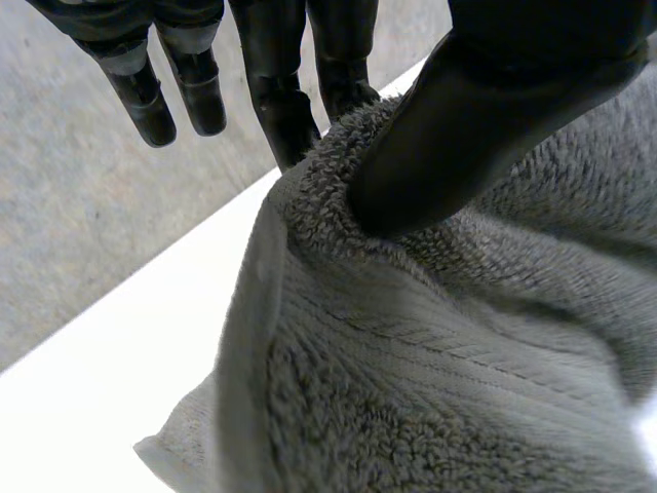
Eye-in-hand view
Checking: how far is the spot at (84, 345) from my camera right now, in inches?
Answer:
Around 20.4 inches
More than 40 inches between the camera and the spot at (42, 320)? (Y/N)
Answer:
N
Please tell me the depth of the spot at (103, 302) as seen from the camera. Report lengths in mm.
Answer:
Around 587 millimetres
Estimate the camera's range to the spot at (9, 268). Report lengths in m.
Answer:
Around 0.533 metres
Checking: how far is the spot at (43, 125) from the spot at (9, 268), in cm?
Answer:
Around 19.5 centimetres
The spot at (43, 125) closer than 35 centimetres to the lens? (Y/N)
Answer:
N
